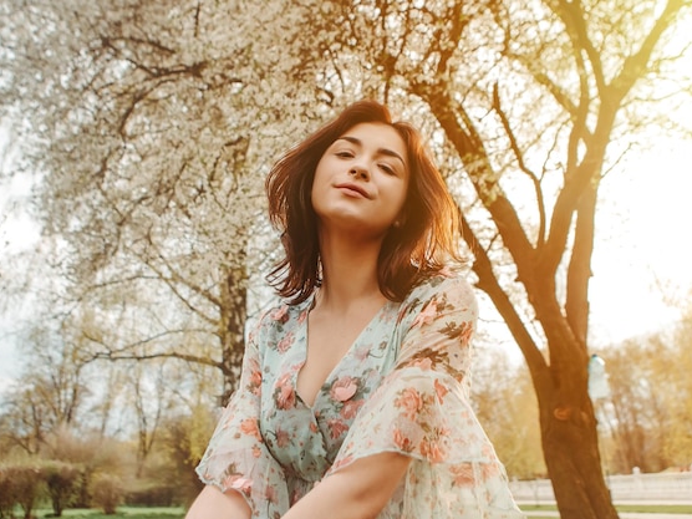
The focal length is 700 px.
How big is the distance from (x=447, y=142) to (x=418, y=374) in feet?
28.3

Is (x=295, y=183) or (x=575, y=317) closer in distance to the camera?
(x=295, y=183)

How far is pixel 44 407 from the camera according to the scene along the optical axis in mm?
14808

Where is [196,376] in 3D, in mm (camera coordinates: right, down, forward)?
(-3269, 2550, 15257)

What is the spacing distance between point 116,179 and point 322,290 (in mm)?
10731

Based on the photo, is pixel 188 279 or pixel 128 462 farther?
pixel 128 462

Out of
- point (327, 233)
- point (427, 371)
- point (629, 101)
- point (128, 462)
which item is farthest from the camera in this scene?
point (128, 462)

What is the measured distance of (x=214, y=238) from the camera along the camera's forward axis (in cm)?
1095

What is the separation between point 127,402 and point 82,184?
6.82 meters

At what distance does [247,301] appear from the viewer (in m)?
13.0

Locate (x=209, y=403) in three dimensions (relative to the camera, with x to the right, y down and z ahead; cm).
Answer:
(-290, 307, 1489)

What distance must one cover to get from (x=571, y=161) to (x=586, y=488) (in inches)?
155

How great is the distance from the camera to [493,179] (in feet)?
27.0

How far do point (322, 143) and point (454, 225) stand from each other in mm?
445

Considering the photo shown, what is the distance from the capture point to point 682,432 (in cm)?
2559

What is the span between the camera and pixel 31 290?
1251 centimetres

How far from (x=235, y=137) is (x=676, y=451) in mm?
24046

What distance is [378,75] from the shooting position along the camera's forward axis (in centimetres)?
826

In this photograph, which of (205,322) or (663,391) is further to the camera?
(663,391)

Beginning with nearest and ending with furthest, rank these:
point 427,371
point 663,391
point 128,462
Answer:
point 427,371, point 128,462, point 663,391

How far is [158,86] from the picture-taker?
36.4 ft

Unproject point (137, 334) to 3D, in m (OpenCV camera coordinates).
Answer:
(-4.29, 1.54, 14.41)

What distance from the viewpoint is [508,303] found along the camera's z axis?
27.7ft
